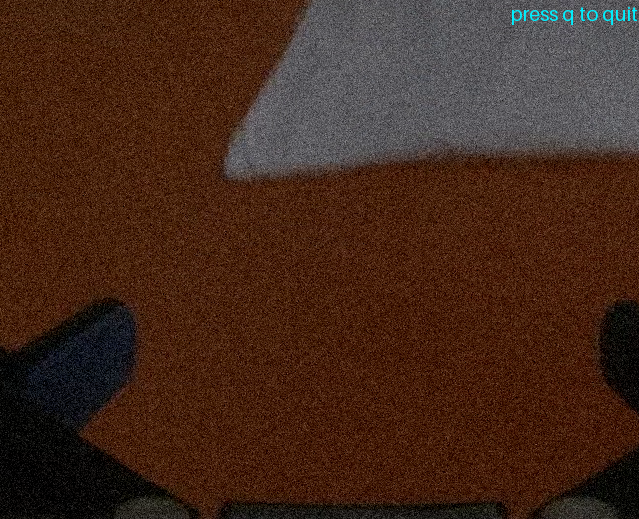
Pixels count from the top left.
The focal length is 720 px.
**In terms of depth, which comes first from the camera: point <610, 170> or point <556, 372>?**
Point <556, 372>

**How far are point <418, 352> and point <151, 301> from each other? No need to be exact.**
19 cm

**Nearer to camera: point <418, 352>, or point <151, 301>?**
Point <418, 352>

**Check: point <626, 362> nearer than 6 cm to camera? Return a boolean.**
False

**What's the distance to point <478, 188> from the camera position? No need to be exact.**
48 cm

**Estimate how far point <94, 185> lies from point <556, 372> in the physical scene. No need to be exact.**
39 cm

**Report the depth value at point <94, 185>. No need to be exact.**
58 cm

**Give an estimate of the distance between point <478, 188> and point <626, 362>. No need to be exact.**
38 cm

